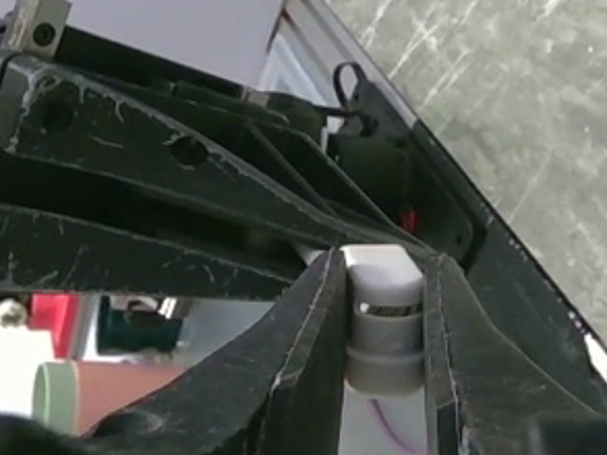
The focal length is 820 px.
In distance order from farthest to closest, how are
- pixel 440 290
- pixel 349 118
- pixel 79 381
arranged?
pixel 79 381
pixel 349 118
pixel 440 290

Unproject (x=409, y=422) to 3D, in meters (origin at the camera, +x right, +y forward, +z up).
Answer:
(0.073, 0.565, -0.134)

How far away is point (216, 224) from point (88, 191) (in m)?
0.033

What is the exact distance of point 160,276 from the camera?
216 millimetres

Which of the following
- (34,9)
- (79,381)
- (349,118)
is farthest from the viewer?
(79,381)

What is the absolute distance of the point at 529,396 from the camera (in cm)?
8.1

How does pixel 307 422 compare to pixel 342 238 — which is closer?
pixel 307 422

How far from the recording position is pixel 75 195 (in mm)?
214

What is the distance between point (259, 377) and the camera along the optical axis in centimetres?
9.0

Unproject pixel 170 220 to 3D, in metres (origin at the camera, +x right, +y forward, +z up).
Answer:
(-0.034, 0.221, 0.002)

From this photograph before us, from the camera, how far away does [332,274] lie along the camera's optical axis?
0.429 feet

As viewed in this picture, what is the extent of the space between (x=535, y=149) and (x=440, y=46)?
132 millimetres

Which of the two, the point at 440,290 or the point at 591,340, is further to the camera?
the point at 591,340

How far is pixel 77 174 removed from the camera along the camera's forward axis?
213 millimetres

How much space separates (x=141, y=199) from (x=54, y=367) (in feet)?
2.458

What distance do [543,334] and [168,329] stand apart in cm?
65.3

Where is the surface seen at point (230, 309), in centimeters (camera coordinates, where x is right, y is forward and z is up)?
(-7.4, 88.4, -8.5)

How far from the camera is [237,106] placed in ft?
0.822

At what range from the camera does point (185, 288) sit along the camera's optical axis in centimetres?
21.8

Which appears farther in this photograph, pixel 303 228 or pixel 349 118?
pixel 349 118

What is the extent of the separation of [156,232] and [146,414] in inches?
5.55

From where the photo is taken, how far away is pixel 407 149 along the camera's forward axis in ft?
1.874

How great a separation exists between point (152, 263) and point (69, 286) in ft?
0.066
